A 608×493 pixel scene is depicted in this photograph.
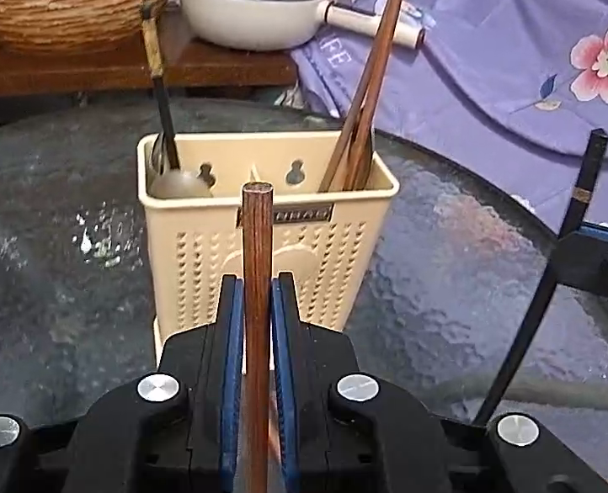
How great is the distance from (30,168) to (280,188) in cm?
33.8

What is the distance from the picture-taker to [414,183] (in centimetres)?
60.1

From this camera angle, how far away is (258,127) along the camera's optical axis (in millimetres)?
661

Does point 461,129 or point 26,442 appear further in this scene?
point 461,129

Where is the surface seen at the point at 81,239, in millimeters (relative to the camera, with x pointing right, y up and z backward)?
(-202, 2, -443)

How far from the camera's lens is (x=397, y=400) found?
0.082m

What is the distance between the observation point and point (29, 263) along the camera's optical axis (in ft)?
1.337

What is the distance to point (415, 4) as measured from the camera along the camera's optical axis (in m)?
0.924

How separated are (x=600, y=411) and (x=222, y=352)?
1.289ft

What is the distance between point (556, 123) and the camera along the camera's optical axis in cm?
79.6

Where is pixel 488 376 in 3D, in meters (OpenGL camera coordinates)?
(0.147, -0.108, -0.390)

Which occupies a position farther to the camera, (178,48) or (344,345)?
(178,48)

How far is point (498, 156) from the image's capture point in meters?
0.822

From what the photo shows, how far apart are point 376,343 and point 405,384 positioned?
4.3cm

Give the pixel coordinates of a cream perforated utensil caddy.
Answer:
(306,267)

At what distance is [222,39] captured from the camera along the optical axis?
2.766ft

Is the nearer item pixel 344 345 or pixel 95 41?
pixel 344 345

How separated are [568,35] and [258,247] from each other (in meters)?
0.960
